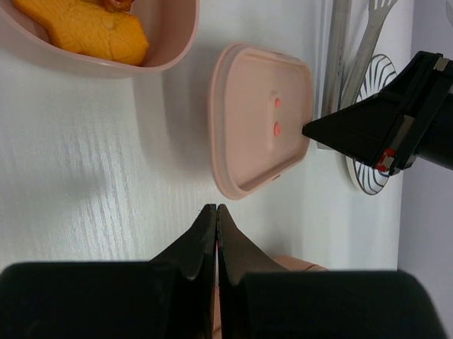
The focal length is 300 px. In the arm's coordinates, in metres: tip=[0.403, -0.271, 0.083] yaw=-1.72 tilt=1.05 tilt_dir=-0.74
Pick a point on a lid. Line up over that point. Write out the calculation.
Lid: at (260, 91)
Where the gripper would land: (146, 198)
Offset right in the image ≈ 0.084 m
Offset up in the image ≈ 0.077 m
Image right, in the arm's axes = (cos(yaw), sin(yaw)) = (cos(-1.72), sin(-1.72)) = (-0.149, -0.989)
Image up, in the arm's axes = (-sin(yaw), cos(yaw)) = (0.989, -0.149)
Move = offset right · image right + offset up · image up = 0.084 · (-0.149, -0.989) + 0.077 · (0.989, -0.149) = (0.064, -0.095) m
Target = tip + move = (0.403, -0.271) + (0.064, -0.095) = (0.467, -0.366) m
Distance to move = √(0.064² + (-0.095)²) = 0.115 m
Already lined up (within 0.02 m)? 0.115 ≥ 0.02, so no
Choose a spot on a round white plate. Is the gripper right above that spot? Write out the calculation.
Round white plate: at (367, 179)
Where the gripper would land: (146, 198)
Offset right in the image ≈ 0.374 m
Offset up in the image ≈ -0.008 m (measured in the arm's xy plane; from this camera angle, the point appears above the landing spot)
Image right, in the arm's axes = (cos(yaw), sin(yaw)) = (cos(-1.72), sin(-1.72)) = (-0.149, -0.989)
Image up, in the arm's axes = (-sin(yaw), cos(yaw)) = (0.989, -0.149)
Move = offset right · image right + offset up · image up = 0.374 · (-0.149, -0.989) + (-0.008) · (0.989, -0.149) = (-0.064, -0.369) m
Target = tip + move = (0.403, -0.271) + (-0.064, -0.369) = (0.339, -0.640) m
Distance to move = √((-0.064)² + (-0.369)²) = 0.375 m
Lined up (within 0.02 m)? 0.375 ≥ 0.02, so no
